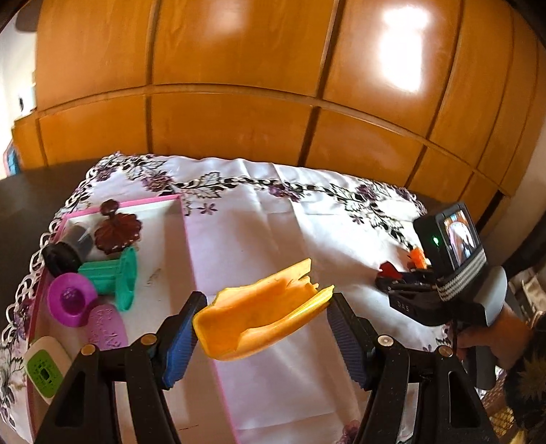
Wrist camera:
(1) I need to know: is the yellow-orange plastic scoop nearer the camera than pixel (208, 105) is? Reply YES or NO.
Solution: YES
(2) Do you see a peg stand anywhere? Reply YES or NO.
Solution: NO
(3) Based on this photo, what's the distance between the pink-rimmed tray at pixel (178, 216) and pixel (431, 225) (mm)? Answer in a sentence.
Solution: I get 297 mm.
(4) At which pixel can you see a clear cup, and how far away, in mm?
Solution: I can't see the clear cup here.
